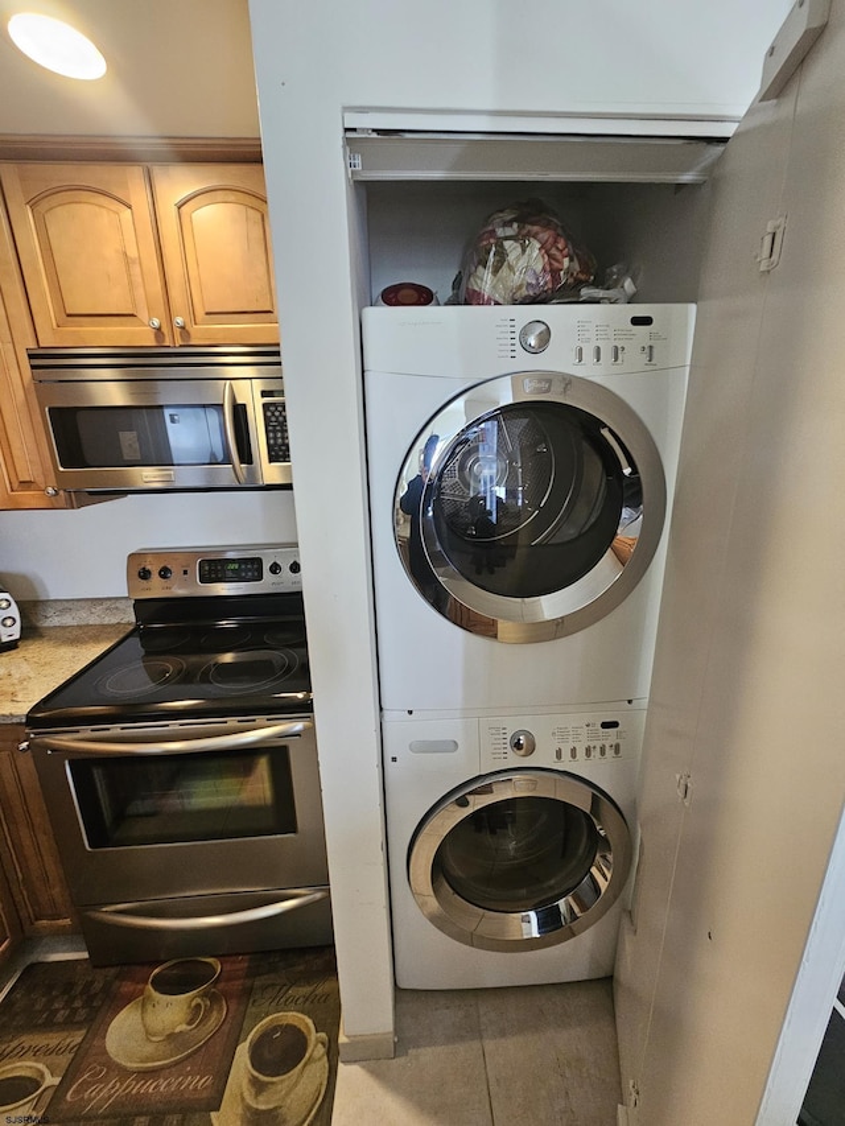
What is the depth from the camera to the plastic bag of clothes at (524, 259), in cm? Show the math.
Edges: (456, 278), (593, 278)
True span across the view ≈ 29.2 cm
Apparent span = 593 − 456 = 137 px
Focal length ≈ 500 px
Distance = focal length × true span ÷ apparent span = 500 × 29.2 ÷ 137 = 106.6 cm
